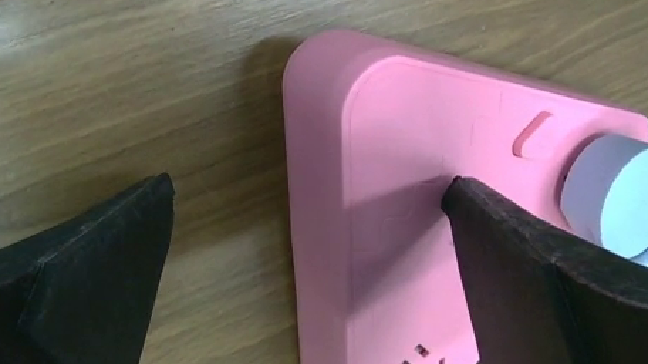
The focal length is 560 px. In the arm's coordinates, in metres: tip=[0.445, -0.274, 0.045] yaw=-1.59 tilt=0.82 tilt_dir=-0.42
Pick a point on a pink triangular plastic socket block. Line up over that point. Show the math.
Pink triangular plastic socket block: pixel (442, 246)
Where the gripper would land: (310, 186)
Offset right in the picture ≈ 0.033 m
Offset up in the picture ≈ -0.017 m
Picture right, in the arm's axes = (cos(yaw), sin(yaw)) = (cos(-1.59), sin(-1.59)) = (-0.019, -1.000)
Picture up, in the arm's axes = (-sin(yaw), cos(yaw)) = (1.000, -0.019)
Move = offset right × picture right + offset up × picture up = 0.033 × (-0.019, -1.000) + (-0.017) × (1.000, -0.019) = (-0.018, -0.033) m
New position = tip + move = (0.445, -0.274) + (-0.018, -0.033) = (0.427, -0.307) m
Length of the move = √((-0.018)² + (-0.033)²) = 0.038 m
Lined up before moving (within 0.02 m)? 0.038 ≥ 0.02, so no
